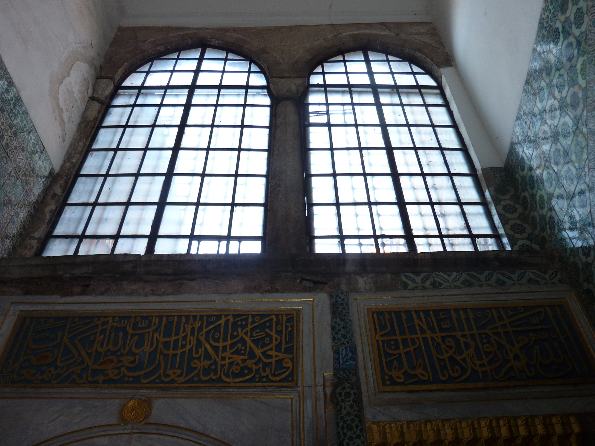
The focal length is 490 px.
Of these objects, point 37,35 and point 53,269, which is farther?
point 37,35

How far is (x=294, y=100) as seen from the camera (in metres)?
5.12

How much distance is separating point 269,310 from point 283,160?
5.32 ft

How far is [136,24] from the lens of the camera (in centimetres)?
640

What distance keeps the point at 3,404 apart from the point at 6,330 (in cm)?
53

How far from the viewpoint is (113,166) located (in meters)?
4.60

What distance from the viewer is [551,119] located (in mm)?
3567

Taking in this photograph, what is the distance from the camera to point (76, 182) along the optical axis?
446 centimetres

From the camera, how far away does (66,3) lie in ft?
16.3

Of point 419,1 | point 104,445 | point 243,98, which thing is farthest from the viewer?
point 419,1

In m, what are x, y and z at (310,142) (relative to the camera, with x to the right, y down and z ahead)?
(0.13, -0.81, 4.87)

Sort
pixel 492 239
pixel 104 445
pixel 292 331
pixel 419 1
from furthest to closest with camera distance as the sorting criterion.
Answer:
pixel 419 1
pixel 492 239
pixel 292 331
pixel 104 445

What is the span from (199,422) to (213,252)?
4.65ft

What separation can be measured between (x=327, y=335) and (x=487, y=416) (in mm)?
1039

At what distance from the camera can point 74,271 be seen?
3465 millimetres

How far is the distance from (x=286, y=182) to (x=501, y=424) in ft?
7.98

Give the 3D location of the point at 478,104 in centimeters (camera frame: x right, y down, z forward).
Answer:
(182, -119, 498)

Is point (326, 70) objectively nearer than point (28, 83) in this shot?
No

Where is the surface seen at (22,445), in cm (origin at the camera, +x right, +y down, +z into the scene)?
(-156, 126, 269)

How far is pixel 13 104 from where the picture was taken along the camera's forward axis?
3.87 meters

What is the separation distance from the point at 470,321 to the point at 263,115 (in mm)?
3041

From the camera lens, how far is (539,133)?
376 centimetres

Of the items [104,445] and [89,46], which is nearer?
[104,445]
